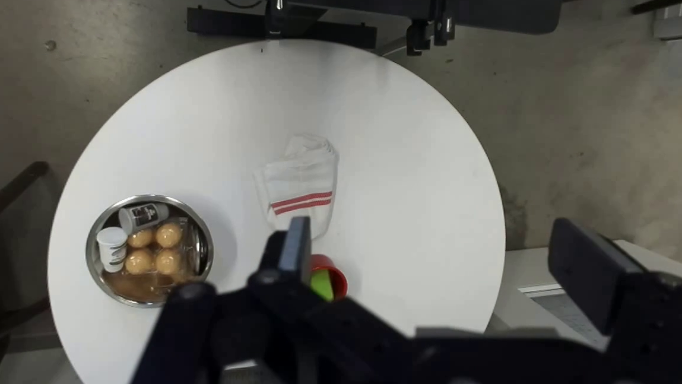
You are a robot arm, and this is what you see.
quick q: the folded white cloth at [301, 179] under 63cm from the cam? nope
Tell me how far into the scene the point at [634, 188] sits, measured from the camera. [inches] It's about 75.1in away.
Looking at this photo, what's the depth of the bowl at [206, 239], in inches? The bowl at [206, 239] sits about 30.3in away.
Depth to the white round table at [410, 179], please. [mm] It's roughly 897mm from the lens.
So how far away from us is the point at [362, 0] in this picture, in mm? Estimated at 583mm.
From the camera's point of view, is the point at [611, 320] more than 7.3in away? nope
